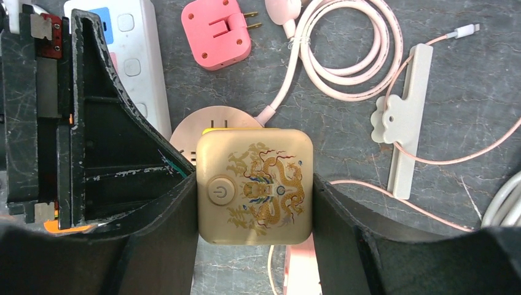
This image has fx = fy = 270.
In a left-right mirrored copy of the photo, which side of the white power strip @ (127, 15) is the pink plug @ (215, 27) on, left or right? Left.
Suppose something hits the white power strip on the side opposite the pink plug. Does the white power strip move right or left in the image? Right.
